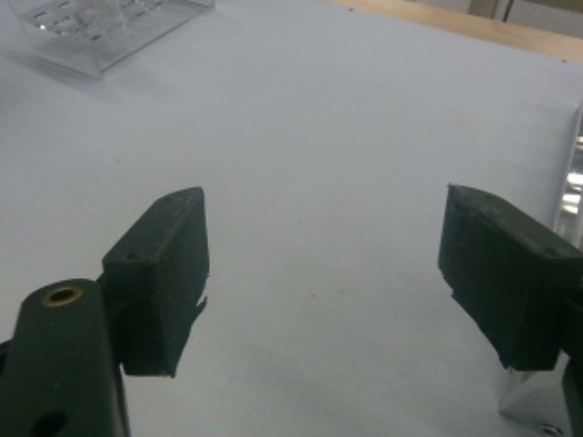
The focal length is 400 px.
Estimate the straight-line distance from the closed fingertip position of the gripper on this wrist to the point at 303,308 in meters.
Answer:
0.083

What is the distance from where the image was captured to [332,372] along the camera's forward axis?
168 millimetres

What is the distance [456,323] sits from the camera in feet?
0.594

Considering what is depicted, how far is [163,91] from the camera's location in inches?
12.04

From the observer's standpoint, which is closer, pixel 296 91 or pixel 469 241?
pixel 469 241

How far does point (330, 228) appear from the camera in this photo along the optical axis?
218 millimetres

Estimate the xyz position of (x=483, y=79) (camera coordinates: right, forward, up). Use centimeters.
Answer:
(15.4, 31.3, 11.1)

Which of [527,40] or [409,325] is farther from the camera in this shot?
[527,40]

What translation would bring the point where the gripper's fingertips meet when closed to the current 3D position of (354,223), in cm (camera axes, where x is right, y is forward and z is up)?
(2.5, 10.8, 0.4)

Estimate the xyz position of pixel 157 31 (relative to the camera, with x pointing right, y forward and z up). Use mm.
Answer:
(-122, 363, 171)

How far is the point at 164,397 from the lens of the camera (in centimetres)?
16.2

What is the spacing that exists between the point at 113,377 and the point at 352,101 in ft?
0.900

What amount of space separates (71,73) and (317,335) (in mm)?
296

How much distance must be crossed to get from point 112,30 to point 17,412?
33.8cm

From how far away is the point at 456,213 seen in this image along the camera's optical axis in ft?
0.306

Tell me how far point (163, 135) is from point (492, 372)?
23.7 centimetres

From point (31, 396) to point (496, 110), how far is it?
1.037ft

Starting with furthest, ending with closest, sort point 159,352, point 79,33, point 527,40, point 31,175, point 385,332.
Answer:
point 527,40 → point 79,33 → point 31,175 → point 385,332 → point 159,352

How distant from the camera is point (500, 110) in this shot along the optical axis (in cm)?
28.7

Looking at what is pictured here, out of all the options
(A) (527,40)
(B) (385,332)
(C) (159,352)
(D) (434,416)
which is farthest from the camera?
(A) (527,40)

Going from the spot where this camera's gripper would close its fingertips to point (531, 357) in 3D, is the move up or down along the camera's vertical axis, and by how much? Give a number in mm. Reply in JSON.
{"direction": "down", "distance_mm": 20}

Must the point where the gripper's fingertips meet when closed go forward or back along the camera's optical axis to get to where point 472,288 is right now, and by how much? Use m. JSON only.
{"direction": "back", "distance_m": 0.024}

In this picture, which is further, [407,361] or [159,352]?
[407,361]

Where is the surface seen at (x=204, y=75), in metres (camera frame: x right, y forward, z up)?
(-0.070, 0.321, 0.116)

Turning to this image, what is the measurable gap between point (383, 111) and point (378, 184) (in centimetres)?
7.5

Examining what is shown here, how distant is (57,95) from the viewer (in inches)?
11.99

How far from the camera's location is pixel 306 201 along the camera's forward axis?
23.2 cm
